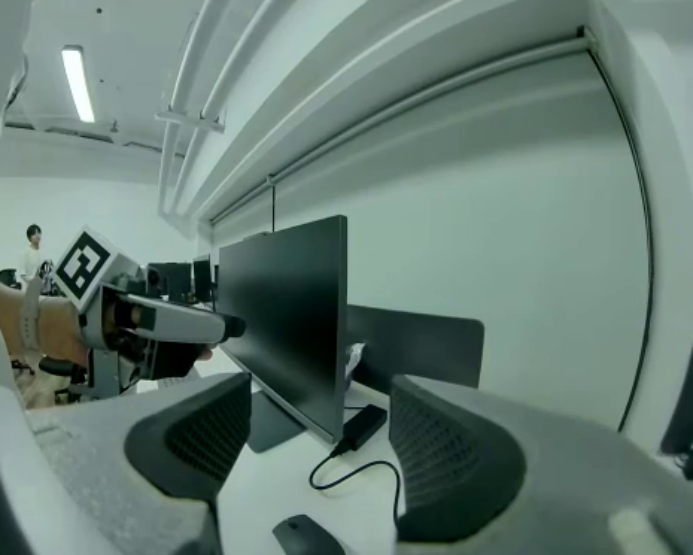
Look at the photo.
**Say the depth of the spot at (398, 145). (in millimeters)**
797mm.

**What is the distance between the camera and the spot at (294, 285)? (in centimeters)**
34.7cm.

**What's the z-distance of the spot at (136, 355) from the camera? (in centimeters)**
16.6cm.

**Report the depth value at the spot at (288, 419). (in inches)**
18.6in.

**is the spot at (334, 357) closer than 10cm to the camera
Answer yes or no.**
No.

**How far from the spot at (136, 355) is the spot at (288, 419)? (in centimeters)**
40.8cm.

